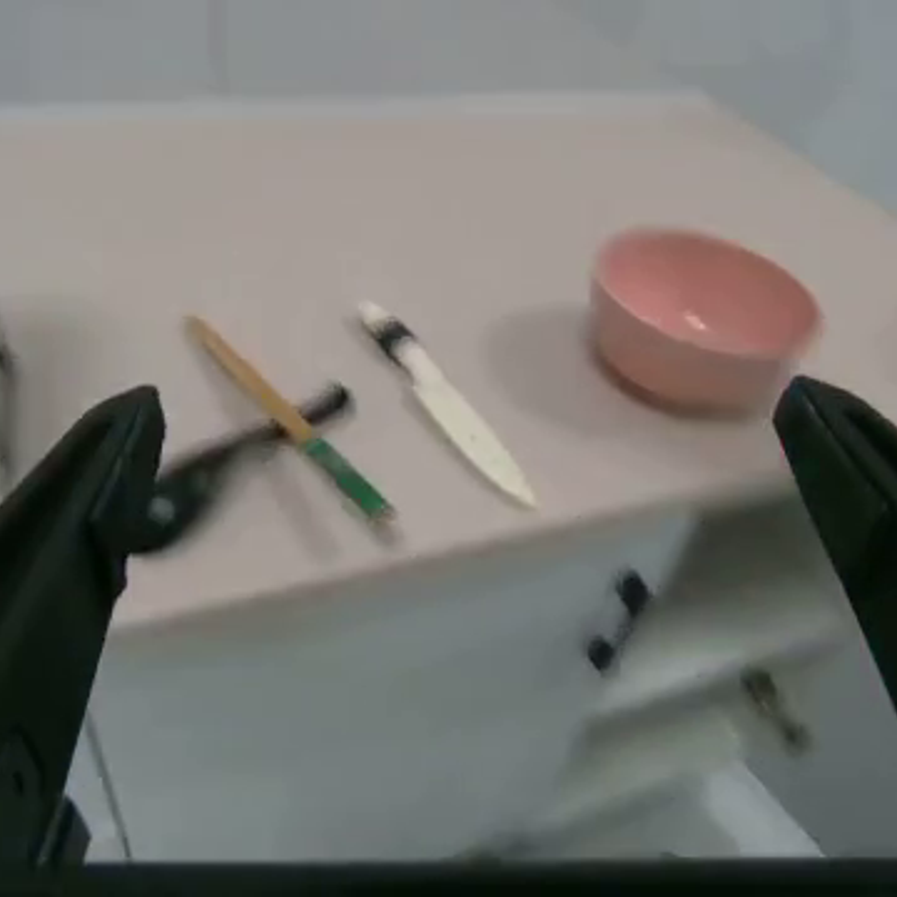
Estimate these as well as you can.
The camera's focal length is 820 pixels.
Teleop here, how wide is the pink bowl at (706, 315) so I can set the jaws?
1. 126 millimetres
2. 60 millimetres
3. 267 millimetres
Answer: 1
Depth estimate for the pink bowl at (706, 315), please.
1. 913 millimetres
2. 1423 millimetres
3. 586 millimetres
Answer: 3
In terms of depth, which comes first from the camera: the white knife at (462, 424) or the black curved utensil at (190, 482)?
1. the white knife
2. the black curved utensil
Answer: 2
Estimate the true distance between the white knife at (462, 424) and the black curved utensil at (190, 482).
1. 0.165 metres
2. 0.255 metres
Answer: 1
